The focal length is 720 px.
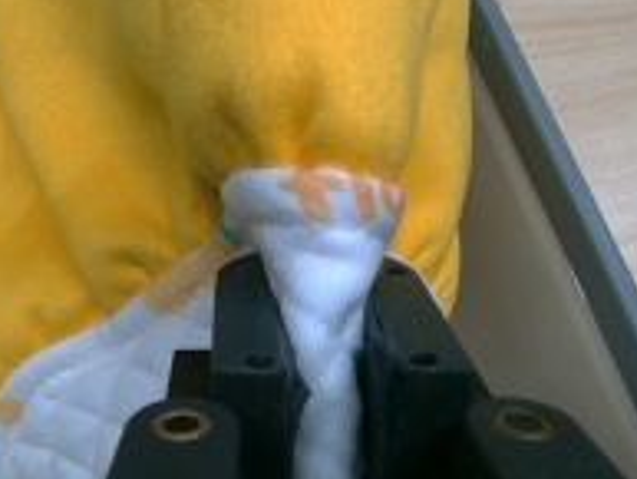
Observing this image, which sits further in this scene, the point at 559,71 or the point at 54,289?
the point at 559,71

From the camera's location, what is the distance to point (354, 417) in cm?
8.7

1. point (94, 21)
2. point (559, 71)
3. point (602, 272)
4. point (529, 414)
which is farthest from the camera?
point (559, 71)

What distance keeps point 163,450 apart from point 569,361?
12.2 cm

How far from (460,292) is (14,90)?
0.437 feet

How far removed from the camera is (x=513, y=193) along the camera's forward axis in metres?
0.17

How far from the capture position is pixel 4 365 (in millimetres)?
131

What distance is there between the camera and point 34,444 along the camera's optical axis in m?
0.12

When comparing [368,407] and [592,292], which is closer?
[368,407]

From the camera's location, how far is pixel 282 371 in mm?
77

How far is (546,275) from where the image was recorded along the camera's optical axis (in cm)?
16.7

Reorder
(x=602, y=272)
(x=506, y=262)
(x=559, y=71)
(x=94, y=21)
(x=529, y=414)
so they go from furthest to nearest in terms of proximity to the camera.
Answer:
(x=559, y=71), (x=506, y=262), (x=602, y=272), (x=94, y=21), (x=529, y=414)

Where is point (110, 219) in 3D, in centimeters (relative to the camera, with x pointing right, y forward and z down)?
(-3.5, 11.6, -0.3)

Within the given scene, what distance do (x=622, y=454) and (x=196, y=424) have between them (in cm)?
11.4

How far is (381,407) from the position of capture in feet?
0.27

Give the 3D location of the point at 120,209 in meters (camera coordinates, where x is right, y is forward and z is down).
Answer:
(-0.033, 0.116, -0.005)

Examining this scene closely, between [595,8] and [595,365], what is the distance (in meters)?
0.18

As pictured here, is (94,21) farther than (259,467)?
Yes

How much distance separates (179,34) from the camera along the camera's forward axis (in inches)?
3.26

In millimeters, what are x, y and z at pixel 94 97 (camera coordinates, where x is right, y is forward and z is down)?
(-37, 116, -23)

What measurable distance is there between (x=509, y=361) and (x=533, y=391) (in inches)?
0.40

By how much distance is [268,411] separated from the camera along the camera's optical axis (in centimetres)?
7.7

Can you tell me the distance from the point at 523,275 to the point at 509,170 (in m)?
0.03
